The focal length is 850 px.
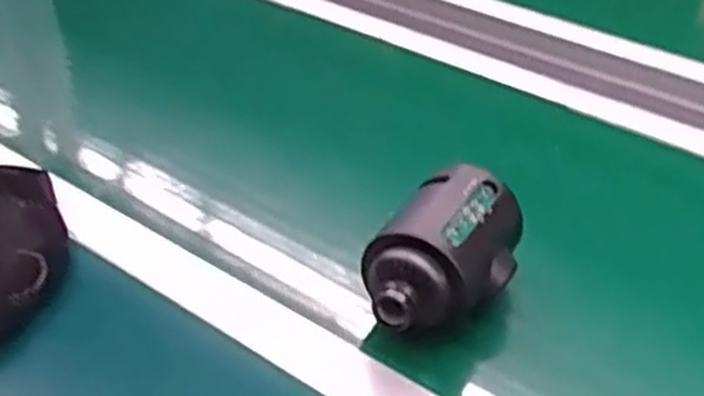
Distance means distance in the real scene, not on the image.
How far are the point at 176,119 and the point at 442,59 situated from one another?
72.1cm

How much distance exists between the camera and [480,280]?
1.742 ft

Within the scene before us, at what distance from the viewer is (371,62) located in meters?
1.045

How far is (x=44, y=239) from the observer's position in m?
0.595

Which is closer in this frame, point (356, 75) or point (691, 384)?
point (691, 384)

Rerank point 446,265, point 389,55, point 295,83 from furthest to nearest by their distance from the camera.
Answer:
1. point 295,83
2. point 389,55
3. point 446,265

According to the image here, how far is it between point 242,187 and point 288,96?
38.2cm

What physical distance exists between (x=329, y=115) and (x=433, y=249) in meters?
0.732

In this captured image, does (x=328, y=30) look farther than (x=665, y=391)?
Yes

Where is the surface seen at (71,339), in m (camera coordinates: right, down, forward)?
(-0.174, 0.089, 0.546)

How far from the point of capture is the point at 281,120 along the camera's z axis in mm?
1300

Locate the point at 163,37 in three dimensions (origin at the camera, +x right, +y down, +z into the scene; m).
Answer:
(-0.286, -0.244, 1.353)

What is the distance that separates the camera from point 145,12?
1322 mm

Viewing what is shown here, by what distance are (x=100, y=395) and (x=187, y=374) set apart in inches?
2.05

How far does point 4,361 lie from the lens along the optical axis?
0.535 meters

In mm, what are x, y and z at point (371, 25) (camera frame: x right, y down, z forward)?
(24, -194, 972)

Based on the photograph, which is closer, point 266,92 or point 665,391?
point 665,391

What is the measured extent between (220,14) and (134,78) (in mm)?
450

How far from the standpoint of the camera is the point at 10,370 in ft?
1.741

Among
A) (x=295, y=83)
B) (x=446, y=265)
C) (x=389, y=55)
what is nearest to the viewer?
(x=446, y=265)

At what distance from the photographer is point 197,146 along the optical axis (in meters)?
1.547

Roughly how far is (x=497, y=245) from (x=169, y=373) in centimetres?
21.9

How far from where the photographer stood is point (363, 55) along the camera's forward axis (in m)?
1.041
